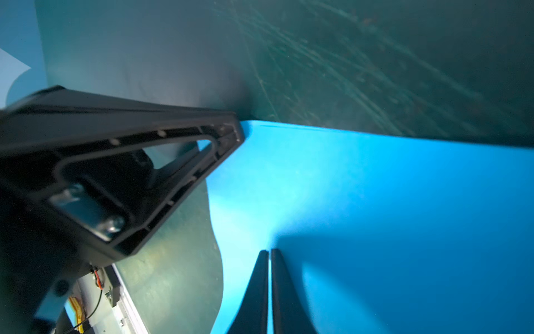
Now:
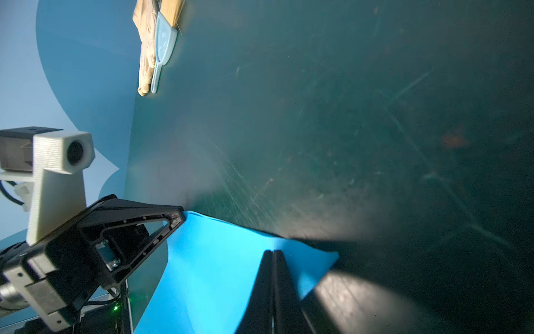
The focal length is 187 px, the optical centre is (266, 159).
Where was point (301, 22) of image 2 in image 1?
out of view
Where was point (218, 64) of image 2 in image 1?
out of view
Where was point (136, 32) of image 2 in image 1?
out of view
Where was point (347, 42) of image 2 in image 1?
out of view
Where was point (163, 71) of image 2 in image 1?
out of view
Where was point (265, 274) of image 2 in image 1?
on the gripper
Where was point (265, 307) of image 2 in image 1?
on the gripper
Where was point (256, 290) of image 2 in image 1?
on the gripper
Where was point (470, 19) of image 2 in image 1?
out of view
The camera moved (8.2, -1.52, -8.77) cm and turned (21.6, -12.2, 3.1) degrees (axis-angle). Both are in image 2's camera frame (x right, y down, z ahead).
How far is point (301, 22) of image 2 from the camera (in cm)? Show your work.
Same point in image 1: out of view, so can't triangulate
Depth by eye ≈ 10.3 cm
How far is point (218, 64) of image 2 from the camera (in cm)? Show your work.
Same point in image 1: out of view, so can't triangulate
Depth by eye ≈ 17.3 cm
